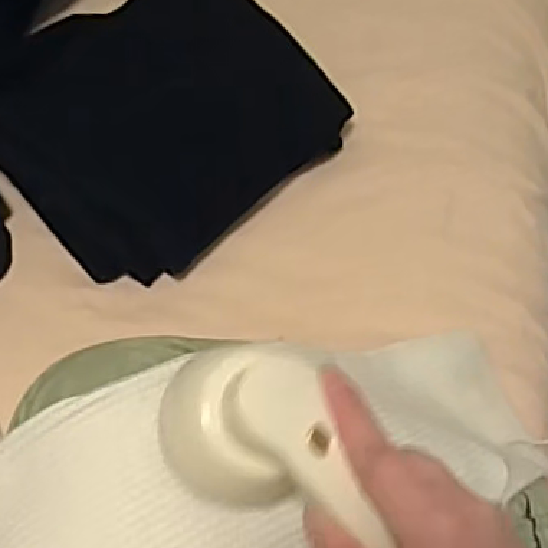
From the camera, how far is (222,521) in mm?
395

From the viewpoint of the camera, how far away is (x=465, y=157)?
0.715 meters

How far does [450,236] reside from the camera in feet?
2.218

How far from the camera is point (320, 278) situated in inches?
25.78

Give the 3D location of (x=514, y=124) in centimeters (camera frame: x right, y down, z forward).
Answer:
(22.0, -13.7, 75.5)

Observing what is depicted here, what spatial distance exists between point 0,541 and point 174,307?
0.277 meters

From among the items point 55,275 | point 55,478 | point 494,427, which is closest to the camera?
point 55,478

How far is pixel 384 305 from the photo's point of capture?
64.6cm

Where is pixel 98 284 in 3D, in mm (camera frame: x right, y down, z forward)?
(-144, 9, 656)

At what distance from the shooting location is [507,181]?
719 mm

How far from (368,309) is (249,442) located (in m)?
0.305

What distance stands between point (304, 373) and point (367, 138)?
39.5 cm

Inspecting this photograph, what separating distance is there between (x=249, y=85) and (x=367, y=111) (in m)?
0.118

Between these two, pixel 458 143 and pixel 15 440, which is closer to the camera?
pixel 15 440

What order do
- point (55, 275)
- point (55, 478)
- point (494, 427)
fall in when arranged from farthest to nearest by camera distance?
1. point (55, 275)
2. point (494, 427)
3. point (55, 478)

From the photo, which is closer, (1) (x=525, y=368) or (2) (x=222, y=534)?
(2) (x=222, y=534)

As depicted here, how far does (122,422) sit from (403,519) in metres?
0.150

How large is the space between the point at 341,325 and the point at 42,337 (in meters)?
0.239

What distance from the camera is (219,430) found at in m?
0.363

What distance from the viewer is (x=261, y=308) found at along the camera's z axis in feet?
2.115

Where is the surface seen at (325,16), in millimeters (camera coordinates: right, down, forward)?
(48, -241, 771)

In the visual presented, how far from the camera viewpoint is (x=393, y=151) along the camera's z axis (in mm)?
711

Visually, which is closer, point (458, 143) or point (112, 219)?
point (112, 219)
